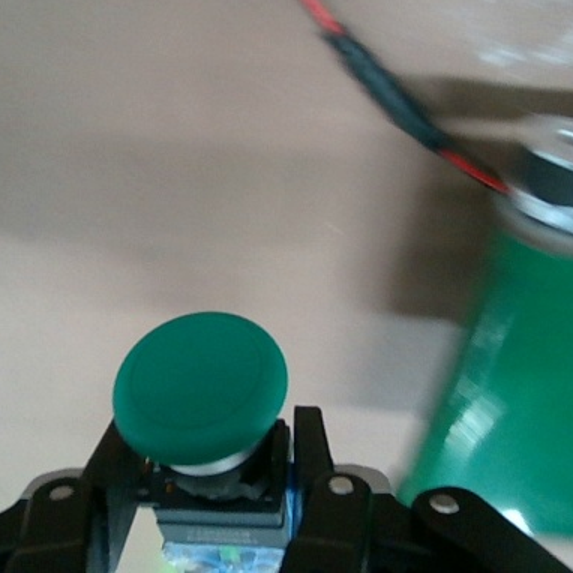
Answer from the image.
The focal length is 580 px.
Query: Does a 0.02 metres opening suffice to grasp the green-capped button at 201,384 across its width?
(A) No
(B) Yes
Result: A
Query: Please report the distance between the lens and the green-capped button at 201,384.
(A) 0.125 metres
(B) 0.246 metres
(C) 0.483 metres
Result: A
